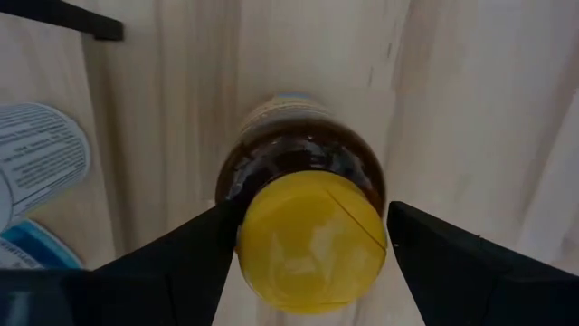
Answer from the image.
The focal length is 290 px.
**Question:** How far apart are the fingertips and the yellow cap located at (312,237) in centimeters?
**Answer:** 2.4cm

